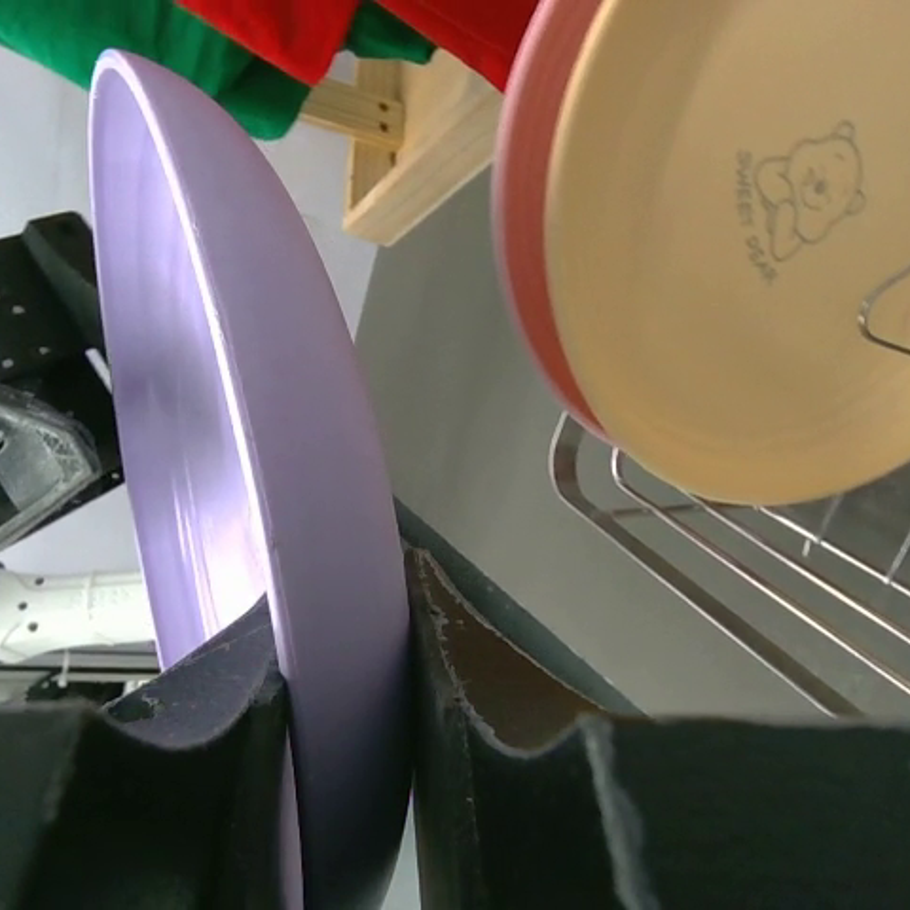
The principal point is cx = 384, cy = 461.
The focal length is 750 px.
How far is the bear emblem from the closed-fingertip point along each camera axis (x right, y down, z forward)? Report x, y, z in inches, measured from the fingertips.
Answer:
(5.3, -4.1, 3.0)
